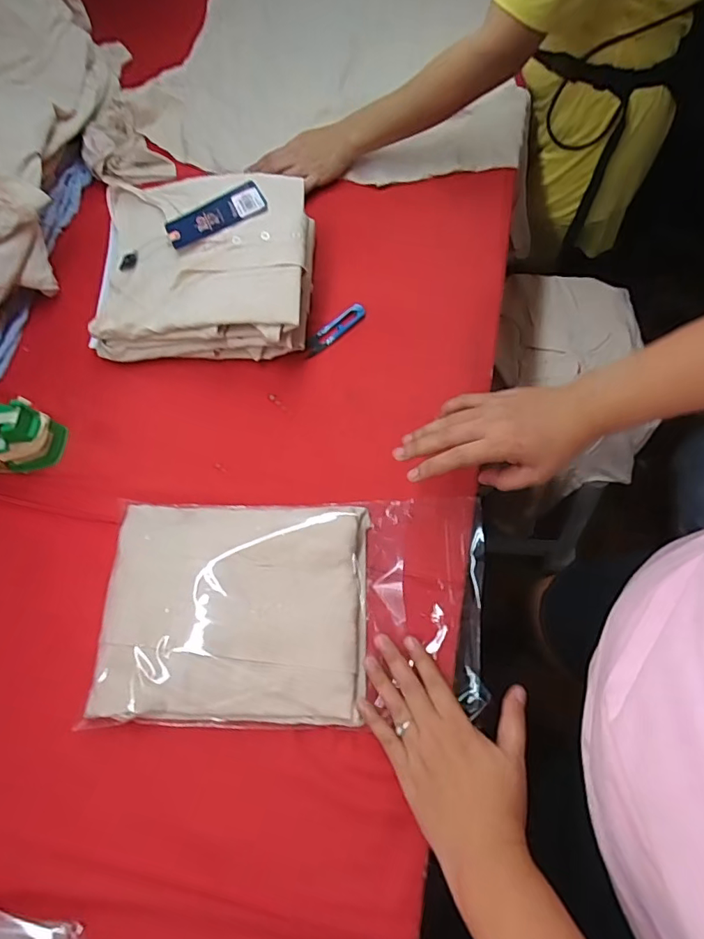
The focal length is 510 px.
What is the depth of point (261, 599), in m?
0.48
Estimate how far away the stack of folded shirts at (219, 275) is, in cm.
63.3
